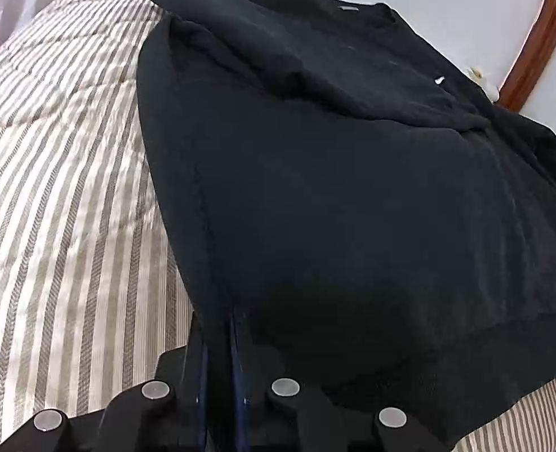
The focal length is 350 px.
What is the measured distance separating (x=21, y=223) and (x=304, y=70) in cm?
21.9

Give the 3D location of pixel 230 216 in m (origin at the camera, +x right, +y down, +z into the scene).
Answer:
(-0.021, -0.004, 0.155)

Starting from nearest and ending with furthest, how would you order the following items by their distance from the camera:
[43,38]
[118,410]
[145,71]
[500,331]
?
1. [118,410]
2. [500,331]
3. [145,71]
4. [43,38]

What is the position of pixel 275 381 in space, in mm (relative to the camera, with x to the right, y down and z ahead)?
(1, 37, 76)

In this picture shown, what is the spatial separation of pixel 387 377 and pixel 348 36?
0.419m

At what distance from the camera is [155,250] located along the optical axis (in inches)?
5.28

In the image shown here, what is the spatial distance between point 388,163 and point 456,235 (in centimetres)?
6.6

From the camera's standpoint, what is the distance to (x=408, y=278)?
0.167 metres

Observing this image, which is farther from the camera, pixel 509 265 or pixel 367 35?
pixel 367 35

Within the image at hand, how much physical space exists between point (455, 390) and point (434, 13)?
0.667 meters

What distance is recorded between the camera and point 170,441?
0.060m

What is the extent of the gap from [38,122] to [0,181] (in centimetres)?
5.1

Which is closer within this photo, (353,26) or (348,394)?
(348,394)

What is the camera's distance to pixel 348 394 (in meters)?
0.121

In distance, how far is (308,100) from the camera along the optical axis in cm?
25.2

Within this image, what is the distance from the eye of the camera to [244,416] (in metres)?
0.067

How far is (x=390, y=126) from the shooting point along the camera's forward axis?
26.4cm

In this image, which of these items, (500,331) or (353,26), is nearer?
(500,331)

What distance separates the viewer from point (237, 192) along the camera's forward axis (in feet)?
0.539

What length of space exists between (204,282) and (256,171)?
7.8 cm

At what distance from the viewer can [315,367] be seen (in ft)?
0.407

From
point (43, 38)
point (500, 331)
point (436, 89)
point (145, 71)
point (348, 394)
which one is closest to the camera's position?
point (348, 394)

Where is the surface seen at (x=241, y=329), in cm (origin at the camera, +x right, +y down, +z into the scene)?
(-1.0, 3.1, 10.0)
